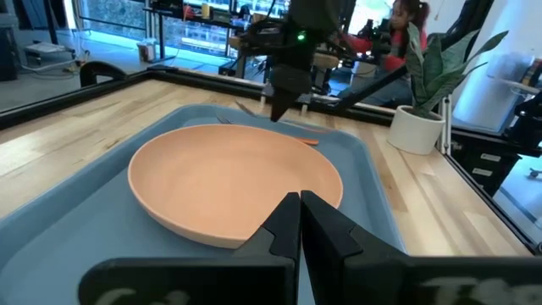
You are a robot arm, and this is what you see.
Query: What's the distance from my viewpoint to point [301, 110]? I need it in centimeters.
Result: About 67.8 centimeters.
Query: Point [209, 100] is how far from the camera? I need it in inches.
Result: Somewhere near 25.4 inches.
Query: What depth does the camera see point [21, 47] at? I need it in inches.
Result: 104.4 inches.
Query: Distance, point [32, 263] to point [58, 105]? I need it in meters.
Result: Estimated: 0.352 meters.
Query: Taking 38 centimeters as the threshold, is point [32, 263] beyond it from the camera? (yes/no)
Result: no
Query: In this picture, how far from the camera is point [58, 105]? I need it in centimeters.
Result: About 46.8 centimeters from the camera.
